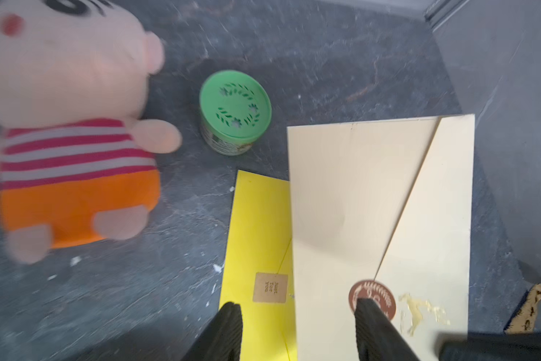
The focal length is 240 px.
1. Should the plush doll go left or right, in this view, to end up in line with the gripper?
Right
2. which way from the green-lidded tin at 235,109 is the gripper in the image, left or right?
Right
3. compared to the plush doll, is the green-lidded tin at 235,109 farther from or closer to the camera?
Farther
